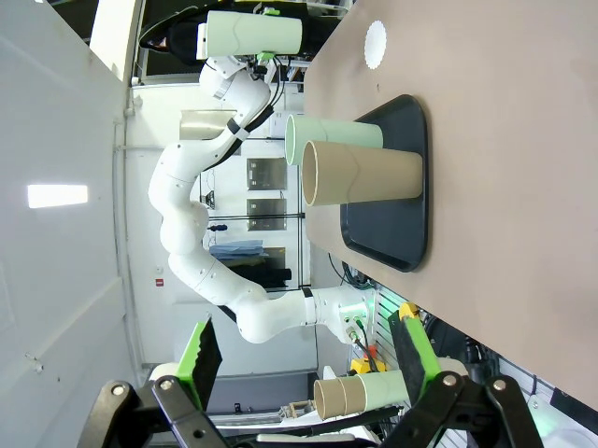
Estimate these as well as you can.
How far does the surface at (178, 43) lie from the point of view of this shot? 206.7 cm
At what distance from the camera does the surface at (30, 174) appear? 187.3 cm
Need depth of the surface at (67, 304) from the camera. 240.8 cm
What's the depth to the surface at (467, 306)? 36.1 cm
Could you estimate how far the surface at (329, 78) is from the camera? 83.1 cm
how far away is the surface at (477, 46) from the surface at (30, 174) 266.5 cm
